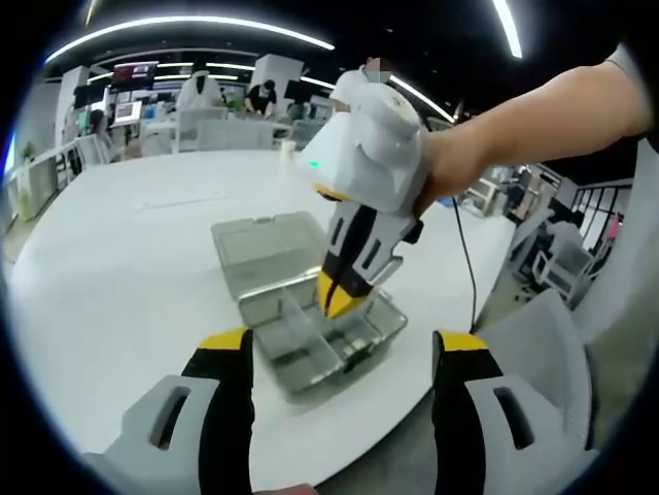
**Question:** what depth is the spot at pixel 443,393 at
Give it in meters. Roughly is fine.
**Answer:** 0.07 m.

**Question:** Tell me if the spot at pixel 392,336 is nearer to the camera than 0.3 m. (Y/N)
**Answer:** Y.

